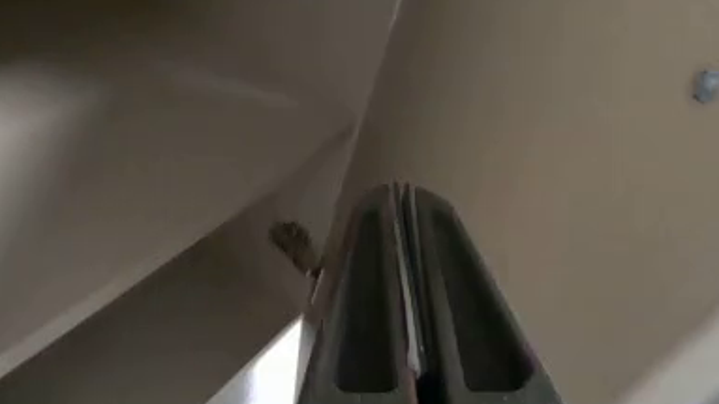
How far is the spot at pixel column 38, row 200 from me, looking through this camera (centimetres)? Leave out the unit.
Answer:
39.5
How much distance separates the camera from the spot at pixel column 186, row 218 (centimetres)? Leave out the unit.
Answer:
41.5
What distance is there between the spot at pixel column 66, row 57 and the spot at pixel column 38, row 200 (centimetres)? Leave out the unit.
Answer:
17.3
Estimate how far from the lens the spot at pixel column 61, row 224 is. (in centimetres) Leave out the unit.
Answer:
38.6
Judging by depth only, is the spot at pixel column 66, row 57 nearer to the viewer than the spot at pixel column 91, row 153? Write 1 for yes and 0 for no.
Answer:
0
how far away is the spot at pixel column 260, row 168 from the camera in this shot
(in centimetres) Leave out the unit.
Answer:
47.4
